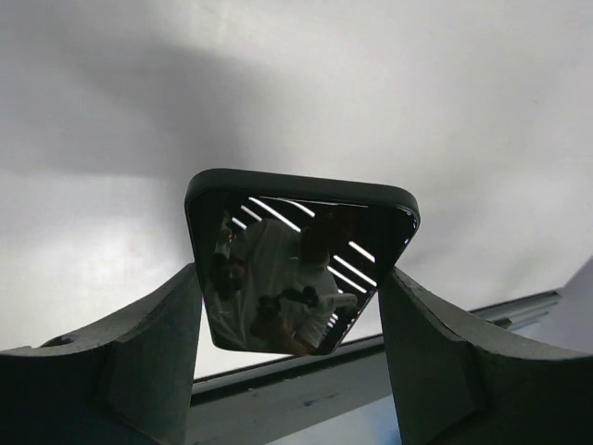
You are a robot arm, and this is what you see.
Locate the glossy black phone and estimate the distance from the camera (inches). (302, 274), 5 inches
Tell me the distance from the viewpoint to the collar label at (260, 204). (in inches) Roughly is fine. I can't spot any collar label.
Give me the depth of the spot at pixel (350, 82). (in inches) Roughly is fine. 7 inches
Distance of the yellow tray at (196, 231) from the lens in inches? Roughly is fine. I'd need a view that shows the yellow tray, and this one doesn't.
